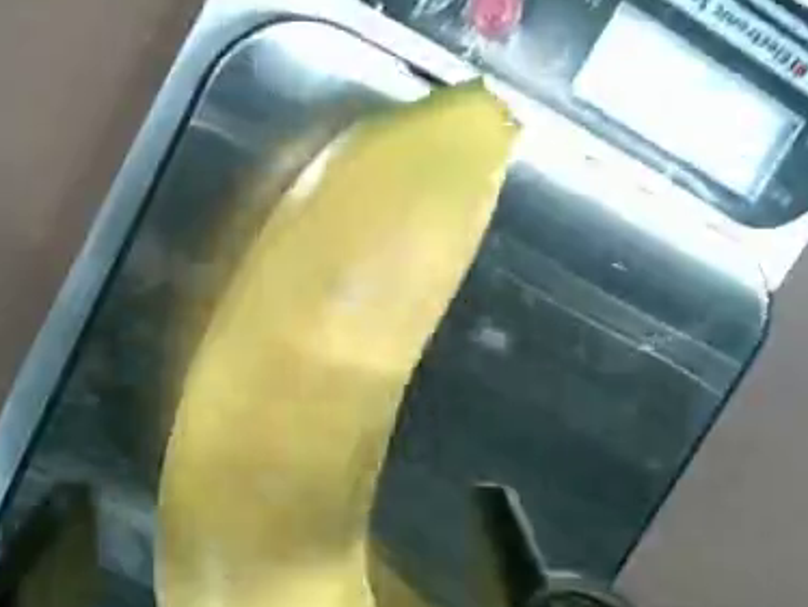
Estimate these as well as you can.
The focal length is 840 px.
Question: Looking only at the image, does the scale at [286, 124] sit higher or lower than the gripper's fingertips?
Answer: higher

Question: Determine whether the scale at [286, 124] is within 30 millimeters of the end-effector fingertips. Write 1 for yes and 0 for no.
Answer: 0

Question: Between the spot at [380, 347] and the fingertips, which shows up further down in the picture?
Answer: the fingertips

